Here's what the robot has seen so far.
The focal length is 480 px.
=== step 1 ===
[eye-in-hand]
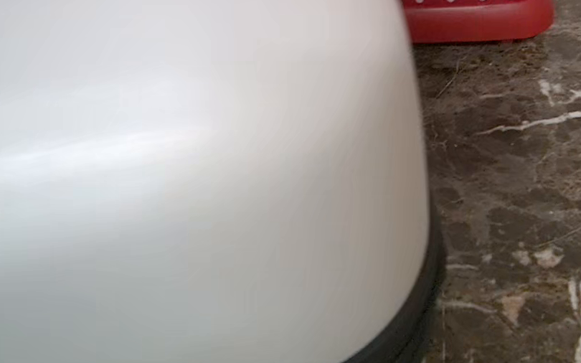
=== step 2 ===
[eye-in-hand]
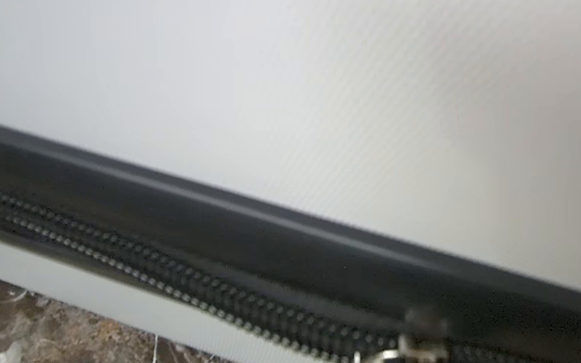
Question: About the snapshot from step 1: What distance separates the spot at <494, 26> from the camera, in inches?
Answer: 13.3 inches

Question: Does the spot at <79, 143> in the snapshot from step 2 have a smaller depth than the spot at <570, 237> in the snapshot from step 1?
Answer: yes

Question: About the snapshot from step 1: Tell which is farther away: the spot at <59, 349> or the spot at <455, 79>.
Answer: the spot at <455, 79>

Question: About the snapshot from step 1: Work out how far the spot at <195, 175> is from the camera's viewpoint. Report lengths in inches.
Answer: 3.0 inches

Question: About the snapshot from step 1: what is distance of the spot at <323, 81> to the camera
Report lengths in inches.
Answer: 3.1 inches

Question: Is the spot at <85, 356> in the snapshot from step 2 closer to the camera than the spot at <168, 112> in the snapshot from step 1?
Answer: no

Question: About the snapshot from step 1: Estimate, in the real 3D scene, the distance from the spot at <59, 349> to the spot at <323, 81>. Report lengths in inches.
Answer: 2.3 inches

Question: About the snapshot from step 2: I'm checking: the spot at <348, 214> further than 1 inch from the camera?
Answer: yes

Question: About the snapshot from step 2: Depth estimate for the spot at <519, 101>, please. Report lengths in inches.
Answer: 2.1 inches

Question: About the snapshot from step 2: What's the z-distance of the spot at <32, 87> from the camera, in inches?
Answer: 3.5 inches

